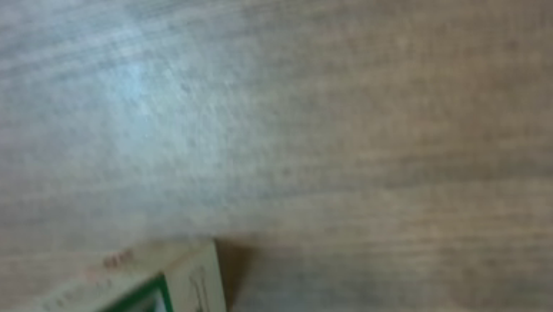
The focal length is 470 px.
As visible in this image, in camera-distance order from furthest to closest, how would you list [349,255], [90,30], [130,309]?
[90,30], [349,255], [130,309]

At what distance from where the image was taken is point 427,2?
122mm

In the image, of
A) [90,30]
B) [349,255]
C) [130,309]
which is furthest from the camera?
[90,30]

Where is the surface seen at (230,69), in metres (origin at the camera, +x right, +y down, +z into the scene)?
(-0.013, -0.026, 0.144)

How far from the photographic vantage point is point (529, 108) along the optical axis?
0.116 m

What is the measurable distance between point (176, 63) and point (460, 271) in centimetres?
10.7

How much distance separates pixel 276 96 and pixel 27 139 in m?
0.097

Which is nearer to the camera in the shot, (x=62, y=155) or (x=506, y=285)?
(x=506, y=285)

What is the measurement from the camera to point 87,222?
0.172 m

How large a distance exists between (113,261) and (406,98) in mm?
100

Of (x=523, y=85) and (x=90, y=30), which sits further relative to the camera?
(x=90, y=30)

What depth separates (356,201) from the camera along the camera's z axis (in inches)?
5.35

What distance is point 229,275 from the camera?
0.509ft

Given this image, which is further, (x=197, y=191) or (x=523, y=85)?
(x=197, y=191)

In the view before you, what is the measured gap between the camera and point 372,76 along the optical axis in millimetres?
130

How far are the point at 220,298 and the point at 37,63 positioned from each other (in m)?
0.102

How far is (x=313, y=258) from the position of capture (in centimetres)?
14.3

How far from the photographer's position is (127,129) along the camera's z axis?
16.0cm

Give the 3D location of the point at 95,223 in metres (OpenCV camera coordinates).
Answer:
(-0.065, 0.025, 0.171)

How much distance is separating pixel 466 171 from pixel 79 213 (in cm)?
13.4

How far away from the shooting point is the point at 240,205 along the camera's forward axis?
0.149 meters

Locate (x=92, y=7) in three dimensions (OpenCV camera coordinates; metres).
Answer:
(-0.059, -0.047, 0.158)

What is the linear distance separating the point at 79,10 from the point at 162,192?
0.211 feet
